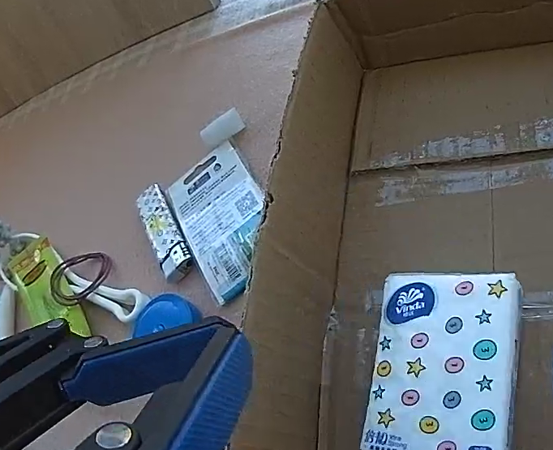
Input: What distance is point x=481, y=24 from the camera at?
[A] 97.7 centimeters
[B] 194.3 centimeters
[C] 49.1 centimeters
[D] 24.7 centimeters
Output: D
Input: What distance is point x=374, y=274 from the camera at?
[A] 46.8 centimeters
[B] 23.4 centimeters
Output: B
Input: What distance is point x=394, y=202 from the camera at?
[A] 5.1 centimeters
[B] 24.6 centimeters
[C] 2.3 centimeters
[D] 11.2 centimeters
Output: B
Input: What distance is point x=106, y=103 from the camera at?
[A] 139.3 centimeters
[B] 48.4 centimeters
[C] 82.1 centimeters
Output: B
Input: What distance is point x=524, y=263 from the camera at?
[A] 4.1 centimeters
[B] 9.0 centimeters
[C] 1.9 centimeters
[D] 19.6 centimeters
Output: D
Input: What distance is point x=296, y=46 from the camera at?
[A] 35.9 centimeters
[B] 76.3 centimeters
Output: A
